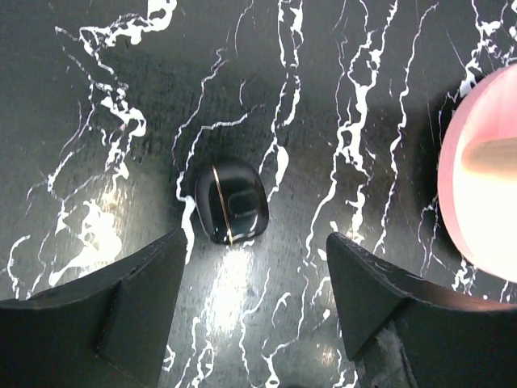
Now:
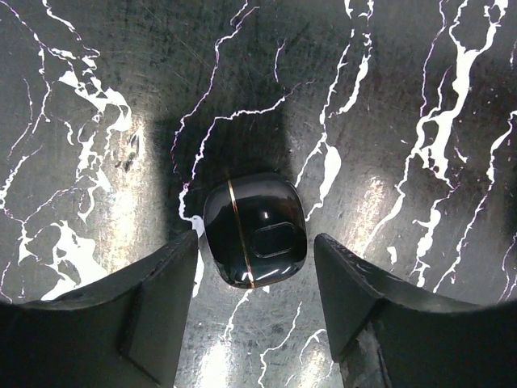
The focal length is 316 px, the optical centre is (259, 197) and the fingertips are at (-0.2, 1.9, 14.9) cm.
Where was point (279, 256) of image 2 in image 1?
[248, 217]
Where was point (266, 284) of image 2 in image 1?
[240, 242]
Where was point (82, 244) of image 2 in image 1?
[105, 218]
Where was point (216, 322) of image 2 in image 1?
[204, 285]
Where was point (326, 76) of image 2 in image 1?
[273, 101]
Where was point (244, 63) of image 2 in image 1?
[220, 93]
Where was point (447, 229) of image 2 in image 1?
[372, 208]
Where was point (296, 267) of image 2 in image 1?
[262, 226]
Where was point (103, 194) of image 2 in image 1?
[123, 180]
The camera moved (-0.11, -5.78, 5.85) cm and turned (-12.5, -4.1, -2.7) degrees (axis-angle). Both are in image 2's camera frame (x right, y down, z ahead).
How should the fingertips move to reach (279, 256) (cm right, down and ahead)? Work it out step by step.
In image 1: (248, 217)
Lens distortion: small
Without the rotation = (248, 217) rotated by (12.5, 4.1, 2.7) degrees = (271, 148)
Parallax in y = 148 - 256 = -108 px
Pixels from centre = 148 - 197 = -49 px
Depth = (focal length * move down - pixels from centre * move ahead) / parallax = (316 * (-5.78) - (-49) * 5.85) / (-108) = (-1826.48 - (-286.65)) / (-108) = -1539.83 / (-108) = 14.3 cm
Right of the camera = (x - centre x) * depth / focal length = (279 - 259) * 14.3 / 316 = 0.9 cm
Down from the camera = (y - centre y) * depth / focal length = (256 - 197) * 14.3 / 316 = 2.7 cm
Offset = (right, down, depth) - fingertips = (0.9, 2.7, 14.3) - (-0.2, 1.9, 14.9) = (1.1, 0.8, -0.6) cm
If I closed now, would that point be between the fingertips? yes
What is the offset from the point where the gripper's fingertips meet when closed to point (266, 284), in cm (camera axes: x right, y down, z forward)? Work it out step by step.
In image 1: (240, 242)
Lens distortion: small
Without the rotation = (240, 242) rotated by (12.5, 4.1, 2.7) degrees = (262, 172)
Parallax in y = 172 - 284 = -112 px
Pixels from centre = 172 - 197 = -25 px
Depth = (focal length * move down - pixels from centre * move ahead) / parallax = (316 * (-5.78) - (-25) * 5.85) / (-112) = (-1826.48 - (-146.25)) / (-112) = -1680.23 / (-112) = 15.0 cm
Right of the camera = (x - centre x) * depth / focal length = (266 - 259) * 15.0 / 316 = 0.3 cm
Down from the camera = (y - centre y) * depth / focal length = (284 - 197) * 15.0 / 316 = 4.1 cm
Offset = (right, down, depth) - fingertips = (0.3, 4.1, 15.0) - (-0.2, 1.9, 14.9) = (0.5, 2.2, 0.1) cm
If I closed now, would that point be between the fingertips? maybe
